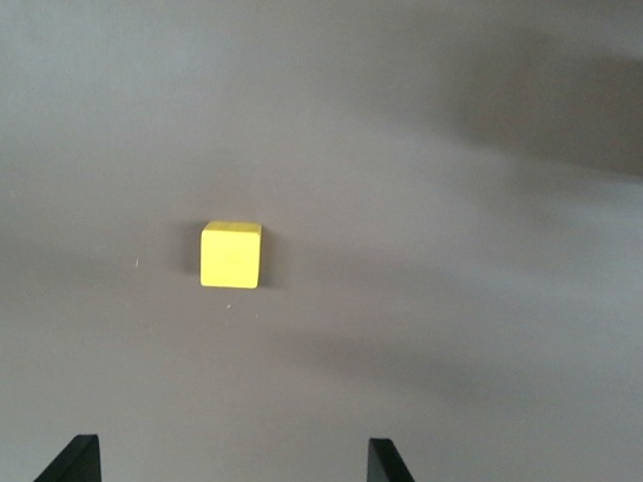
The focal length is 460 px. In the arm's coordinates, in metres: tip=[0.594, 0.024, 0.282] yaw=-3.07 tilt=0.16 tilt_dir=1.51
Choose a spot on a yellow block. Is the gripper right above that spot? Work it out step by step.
Yellow block: pixel (230, 245)
Going straight down, the gripper lands at: (258, 279)
Offset right in the picture ≈ -0.023 m
Offset up in the picture ≈ 0.029 m
Picture right, in the arm's axes = (cos(yaw), sin(yaw)) = (cos(-3.07), sin(-3.07)) = (-0.997, -0.072)
Picture up, in the arm's axes = (-sin(yaw), cos(yaw)) = (0.072, -0.997)
Move = offset right × picture right + offset up × picture up = -0.023 × (-0.997, -0.072) + 0.029 × (0.072, -0.997) = (0.025, -0.027) m
New position = tip + move = (0.594, 0.024) + (0.025, -0.027) = (0.619, -0.003) m
Length of the move = √(0.025² + (-0.027)²) = 0.037 m
Lined up (within 0.02 m)? 0.037 ≥ 0.02, so no
